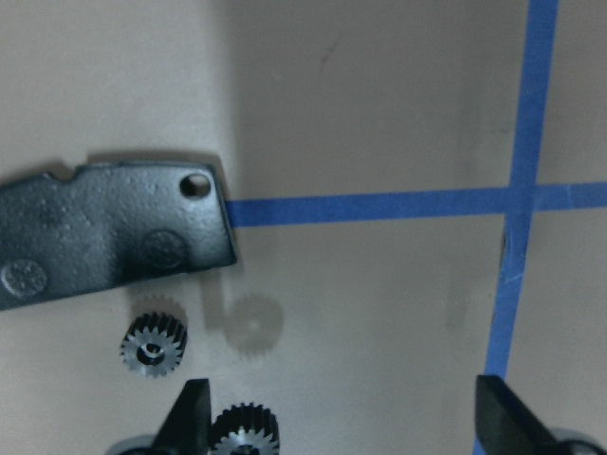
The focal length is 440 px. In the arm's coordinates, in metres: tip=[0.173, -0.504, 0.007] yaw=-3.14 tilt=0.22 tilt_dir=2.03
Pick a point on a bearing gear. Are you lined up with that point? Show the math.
Bearing gear: pixel (153, 348)
Going straight down, the gripper lands at: (333, 360)
Error right in the picture ≈ -0.067 m
Error up in the picture ≈ 0.015 m
Picture right, in the arm's axes = (cos(yaw), sin(yaw)) = (cos(-3.14), sin(-3.14)) = (-1.000, -0.002)
Picture up, in the arm's axes = (-sin(yaw), cos(yaw)) = (0.002, -1.000)
Move = error right × picture right + error up × picture up = -0.067 × (-1.000, -0.002) + 0.015 × (0.002, -1.000) = (0.067, -0.015) m
Goal = tip + move = (0.173, -0.504) + (0.067, -0.015) = (0.240, -0.519) m
Length of the move = √(0.067² + (-0.015)²) = 0.069 m
Lined up (within 0.02 m)? 0.069 ≥ 0.02, so no
